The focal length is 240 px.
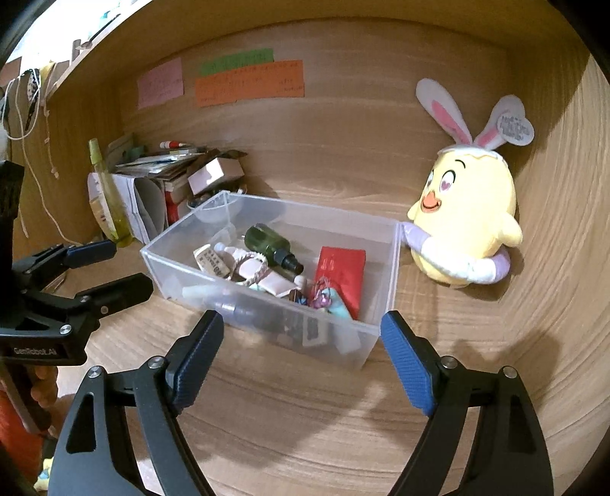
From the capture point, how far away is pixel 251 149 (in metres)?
0.382

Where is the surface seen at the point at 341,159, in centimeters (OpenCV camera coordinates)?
(6.6, -15.0, 35.2)

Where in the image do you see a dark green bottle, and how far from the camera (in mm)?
(269, 240), 290 mm

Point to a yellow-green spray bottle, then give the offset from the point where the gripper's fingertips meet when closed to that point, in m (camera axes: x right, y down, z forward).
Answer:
[109,198], offset (-0.348, -0.135, 0.185)

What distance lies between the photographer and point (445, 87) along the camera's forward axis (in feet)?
0.746

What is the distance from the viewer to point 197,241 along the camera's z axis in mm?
302

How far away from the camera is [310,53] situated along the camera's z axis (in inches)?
10.14

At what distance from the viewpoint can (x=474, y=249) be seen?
19.7cm

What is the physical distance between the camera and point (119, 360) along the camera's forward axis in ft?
0.615

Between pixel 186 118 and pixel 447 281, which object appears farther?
pixel 186 118

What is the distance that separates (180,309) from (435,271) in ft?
1.008

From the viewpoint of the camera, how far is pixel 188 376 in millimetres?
70

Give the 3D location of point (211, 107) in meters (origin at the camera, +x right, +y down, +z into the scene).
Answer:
(-0.164, -0.266, 0.348)

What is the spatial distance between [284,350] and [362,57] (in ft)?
1.285

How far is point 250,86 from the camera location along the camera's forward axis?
1.021 feet

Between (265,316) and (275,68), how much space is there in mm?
354

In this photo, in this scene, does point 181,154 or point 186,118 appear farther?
point 186,118

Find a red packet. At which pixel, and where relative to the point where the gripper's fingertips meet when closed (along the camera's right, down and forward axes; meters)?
(341,269), offset (0.046, -0.018, 0.138)

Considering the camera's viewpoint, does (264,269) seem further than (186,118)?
No

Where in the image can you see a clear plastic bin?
[164, 263]

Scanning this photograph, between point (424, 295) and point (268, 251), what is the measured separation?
0.668 feet
